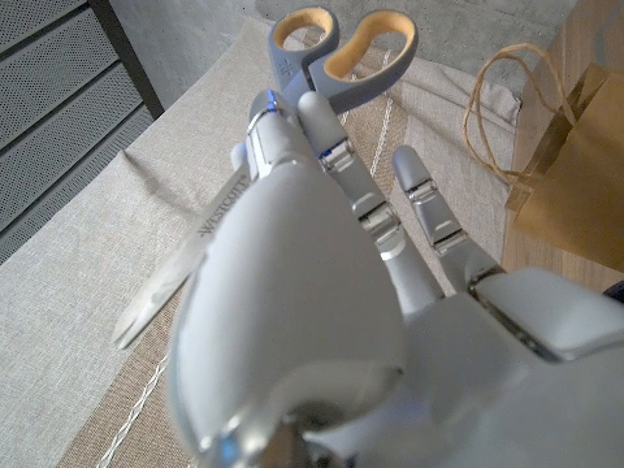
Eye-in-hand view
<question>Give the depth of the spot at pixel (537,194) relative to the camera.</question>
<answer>21.5 centimetres</answer>
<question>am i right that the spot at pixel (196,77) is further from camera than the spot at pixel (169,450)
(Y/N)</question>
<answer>Y</answer>
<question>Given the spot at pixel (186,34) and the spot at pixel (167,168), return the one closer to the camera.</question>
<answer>The spot at pixel (167,168)</answer>
